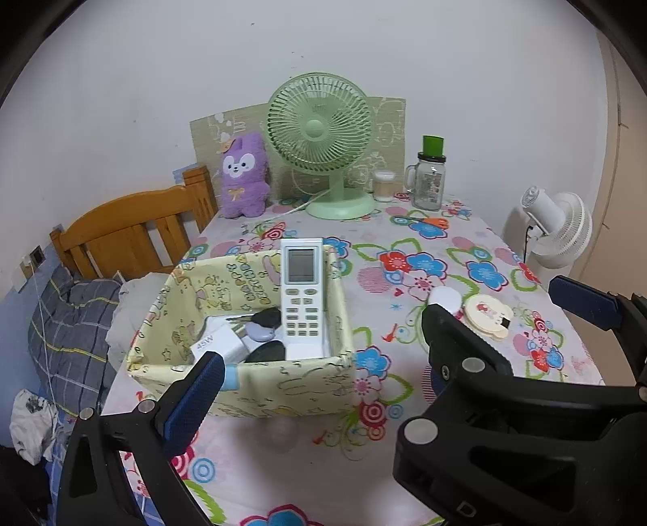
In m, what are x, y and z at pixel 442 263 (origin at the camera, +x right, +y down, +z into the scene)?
(0.201, -0.033, 0.396)

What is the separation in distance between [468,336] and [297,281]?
20.5cm

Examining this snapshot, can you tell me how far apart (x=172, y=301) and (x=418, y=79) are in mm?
741

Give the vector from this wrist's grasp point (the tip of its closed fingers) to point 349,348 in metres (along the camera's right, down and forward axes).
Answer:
(0.017, 0.011, 0.037)

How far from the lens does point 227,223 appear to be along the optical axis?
590 millimetres

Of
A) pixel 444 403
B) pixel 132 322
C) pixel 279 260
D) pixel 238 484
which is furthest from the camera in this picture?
pixel 132 322

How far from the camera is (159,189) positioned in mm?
626

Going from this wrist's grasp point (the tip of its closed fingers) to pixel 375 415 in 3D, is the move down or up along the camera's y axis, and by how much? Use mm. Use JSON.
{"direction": "down", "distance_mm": 95}

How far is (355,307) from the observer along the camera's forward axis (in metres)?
0.333

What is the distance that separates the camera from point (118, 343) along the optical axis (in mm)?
399

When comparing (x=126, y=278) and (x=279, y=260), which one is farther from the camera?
(x=126, y=278)

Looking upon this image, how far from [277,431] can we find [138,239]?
842mm

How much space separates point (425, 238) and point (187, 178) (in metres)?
0.636

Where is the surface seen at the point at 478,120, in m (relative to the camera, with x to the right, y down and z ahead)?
(0.457, -0.486, 0.522)

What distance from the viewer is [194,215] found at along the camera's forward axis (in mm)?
656

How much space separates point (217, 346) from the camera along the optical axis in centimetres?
25.3

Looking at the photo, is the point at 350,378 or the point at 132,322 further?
the point at 132,322

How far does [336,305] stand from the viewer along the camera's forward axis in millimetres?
209

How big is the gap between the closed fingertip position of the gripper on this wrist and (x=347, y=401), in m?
0.100

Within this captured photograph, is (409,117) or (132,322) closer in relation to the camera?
(132,322)

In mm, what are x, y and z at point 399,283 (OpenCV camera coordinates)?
(112, 0, 366)

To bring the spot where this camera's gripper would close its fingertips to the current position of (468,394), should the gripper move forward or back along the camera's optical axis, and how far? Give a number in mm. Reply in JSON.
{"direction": "back", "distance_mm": 80}

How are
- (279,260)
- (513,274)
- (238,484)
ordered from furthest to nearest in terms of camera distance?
(513,274) > (279,260) > (238,484)

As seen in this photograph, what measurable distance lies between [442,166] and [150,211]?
2.817 feet

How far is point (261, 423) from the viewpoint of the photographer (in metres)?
0.215

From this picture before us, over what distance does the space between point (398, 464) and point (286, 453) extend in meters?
0.198

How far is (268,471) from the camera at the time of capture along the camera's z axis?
175mm
